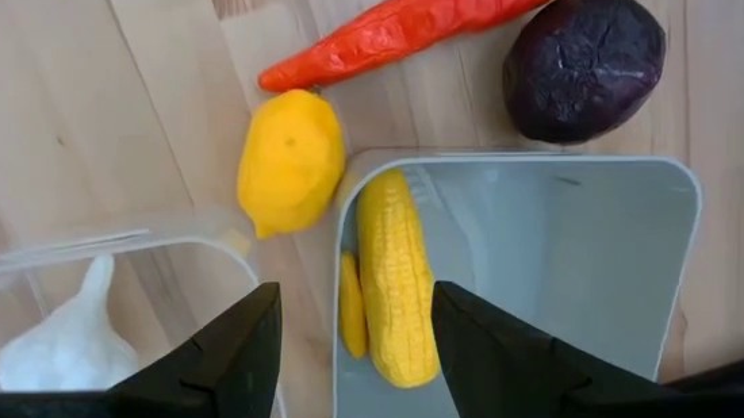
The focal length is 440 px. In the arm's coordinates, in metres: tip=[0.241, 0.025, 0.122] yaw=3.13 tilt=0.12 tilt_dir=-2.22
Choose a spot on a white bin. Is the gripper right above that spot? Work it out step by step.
White bin: at (559, 230)
Going straight down, the gripper lands at: (324, 216)
Gap right in the picture ≈ 0.130 m
Gap up in the picture ≈ -0.015 m
Picture right, in the arm's axes = (cos(yaw), sin(yaw)) = (cos(3.13), sin(3.13)) = (-1.000, 0.012)
Picture up, in the arm's axes = (-sin(yaw), cos(yaw)) = (-0.012, -1.000)
Move = gap right * picture right + gap up * picture up = 0.130 * (-1.000, 0.012) + (-0.015) * (-0.012, -1.000) = (-0.130, 0.017) m
Goal = tip + move = (0.241, 0.025) + (-0.130, 0.017) = (0.111, 0.042) m
Length of the move = sqrt((-0.130)^2 + 0.017^2) = 0.131 m
Lined up (within 0.02 m)? 0.131 >= 0.02, so no
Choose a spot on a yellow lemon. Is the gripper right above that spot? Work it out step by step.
Yellow lemon: at (291, 165)
Going straight down, the gripper lands at: (324, 216)
Gap right in the picture ≈ -0.014 m
Gap up in the picture ≈ 0.024 m
Picture right, in the arm's axes = (cos(yaw), sin(yaw)) = (cos(3.13), sin(3.13)) = (-1.000, 0.012)
Picture up, in the arm's axes = (-sin(yaw), cos(yaw)) = (-0.012, -1.000)
Move = gap right * picture right + gap up * picture up = -0.014 * (-1.000, 0.012) + 0.024 * (-0.012, -1.000) = (0.014, -0.024) m
Goal = tip + move = (0.241, 0.025) + (0.014, -0.024) = (0.255, 0.001) m
Length of the move = sqrt(0.014^2 + (-0.024)^2) = 0.028 m
Lined up (within 0.02 m)? 0.028 >= 0.02, so no
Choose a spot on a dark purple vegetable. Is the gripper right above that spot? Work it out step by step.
Dark purple vegetable: at (583, 64)
Going straight down, the gripper lands at: (324, 216)
Gap right in the picture ≈ 0.102 m
Gap up in the picture ≈ 0.065 m
Picture right, in the arm's axes = (cos(yaw), sin(yaw)) = (cos(3.13), sin(3.13)) = (-1.000, 0.012)
Picture up, in the arm's axes = (-sin(yaw), cos(yaw)) = (-0.012, -1.000)
Move = gap right * picture right + gap up * picture up = 0.102 * (-1.000, 0.012) + 0.065 * (-0.012, -1.000) = (-0.103, -0.064) m
Goal = tip + move = (0.241, 0.025) + (-0.103, -0.064) = (0.138, -0.039) m
Length of the move = sqrt((-0.103)^2 + (-0.064)^2) = 0.121 m
Lined up (within 0.02 m)? 0.121 >= 0.02, so no
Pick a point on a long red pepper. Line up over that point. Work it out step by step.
Long red pepper: at (438, 10)
Going straight down, the gripper lands at: (324, 216)
Gap right in the picture ≈ 0.048 m
Gap up in the picture ≈ 0.088 m
Picture right, in the arm's axes = (cos(yaw), sin(yaw)) = (cos(3.13), sin(3.13)) = (-1.000, 0.012)
Picture up, in the arm's axes = (-sin(yaw), cos(yaw)) = (-0.012, -1.000)
Move = gap right * picture right + gap up * picture up = 0.048 * (-1.000, 0.012) + 0.088 * (-0.012, -1.000) = (-0.049, -0.087) m
Goal = tip + move = (0.241, 0.025) + (-0.049, -0.087) = (0.192, -0.062) m
Length of the move = sqrt((-0.049)^2 + (-0.087)^2) = 0.100 m
Lined up already (within 0.02 m)? 0.100 >= 0.02, so no
